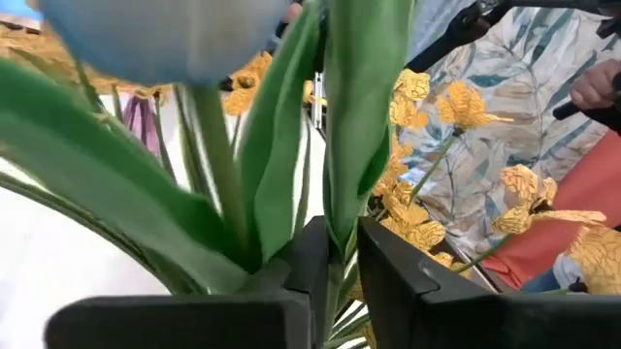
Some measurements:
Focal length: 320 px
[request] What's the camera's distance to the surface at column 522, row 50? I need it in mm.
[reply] 1962
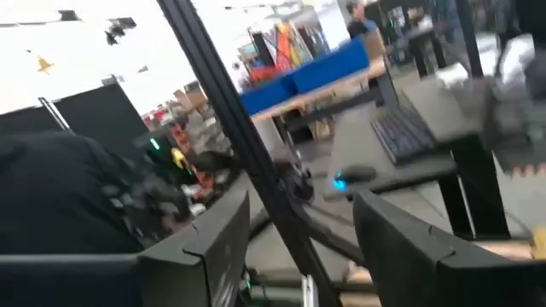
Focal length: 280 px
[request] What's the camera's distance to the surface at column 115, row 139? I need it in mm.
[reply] 2172
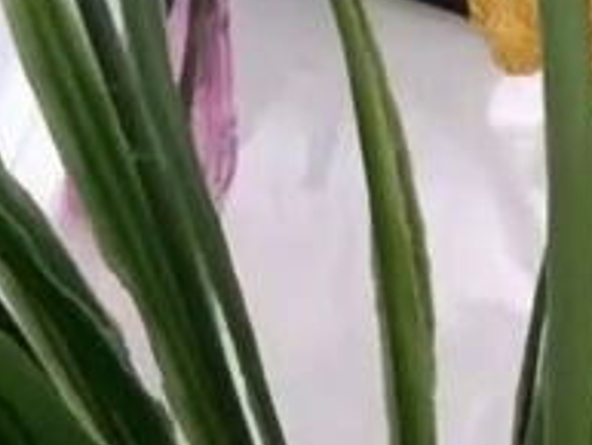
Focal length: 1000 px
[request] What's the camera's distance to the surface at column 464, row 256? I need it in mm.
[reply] 521
